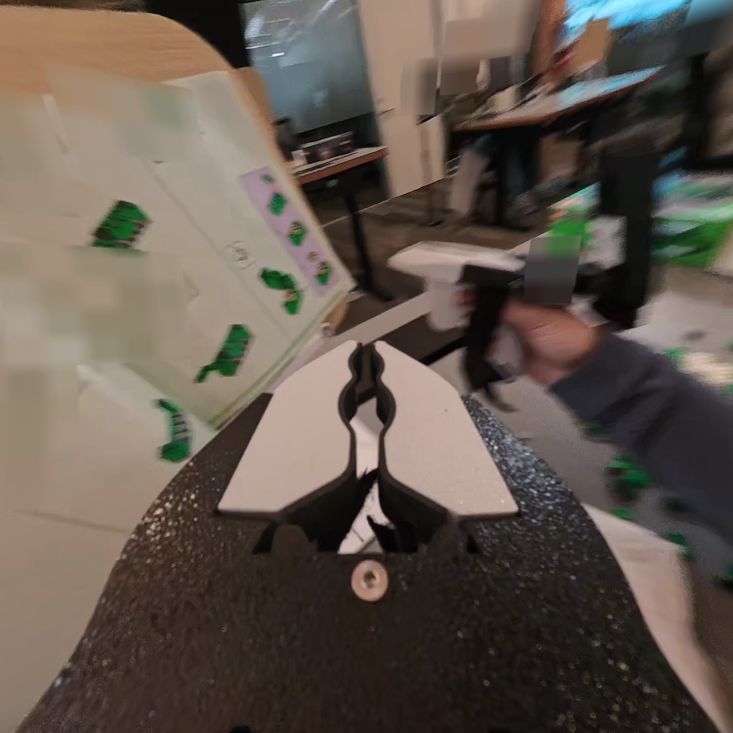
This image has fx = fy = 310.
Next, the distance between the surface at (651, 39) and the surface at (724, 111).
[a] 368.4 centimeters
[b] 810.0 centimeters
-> a
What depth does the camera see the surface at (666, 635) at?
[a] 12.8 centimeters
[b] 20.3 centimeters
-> b
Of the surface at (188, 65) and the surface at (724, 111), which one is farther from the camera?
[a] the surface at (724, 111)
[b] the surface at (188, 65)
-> a
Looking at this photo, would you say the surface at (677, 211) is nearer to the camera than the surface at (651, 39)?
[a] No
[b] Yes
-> b
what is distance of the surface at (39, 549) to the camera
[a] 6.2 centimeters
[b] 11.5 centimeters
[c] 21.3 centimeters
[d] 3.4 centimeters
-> b
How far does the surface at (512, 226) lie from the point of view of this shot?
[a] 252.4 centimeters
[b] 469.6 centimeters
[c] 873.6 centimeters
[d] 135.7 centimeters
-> a
